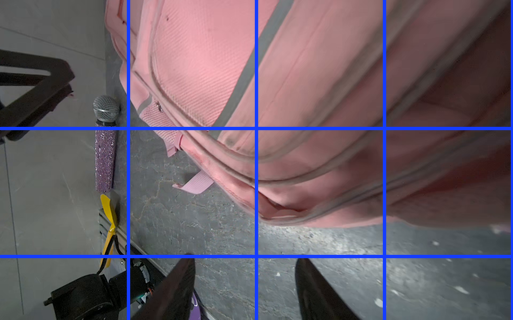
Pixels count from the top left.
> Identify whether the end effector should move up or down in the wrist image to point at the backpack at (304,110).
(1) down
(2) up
(2)
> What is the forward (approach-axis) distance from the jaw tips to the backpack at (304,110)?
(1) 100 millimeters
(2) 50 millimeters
(2)
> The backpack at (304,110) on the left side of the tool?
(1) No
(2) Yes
(1)
